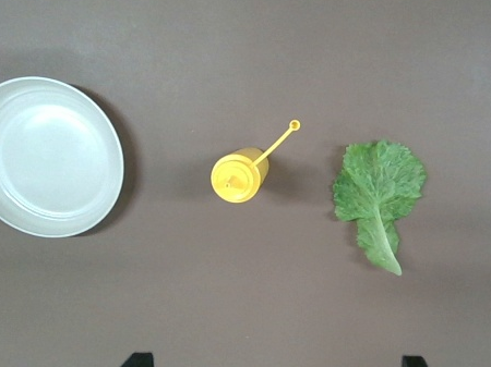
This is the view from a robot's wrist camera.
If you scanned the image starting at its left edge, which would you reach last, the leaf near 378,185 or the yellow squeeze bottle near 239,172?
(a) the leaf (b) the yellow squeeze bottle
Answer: a
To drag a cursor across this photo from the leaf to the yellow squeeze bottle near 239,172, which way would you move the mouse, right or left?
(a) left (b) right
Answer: a
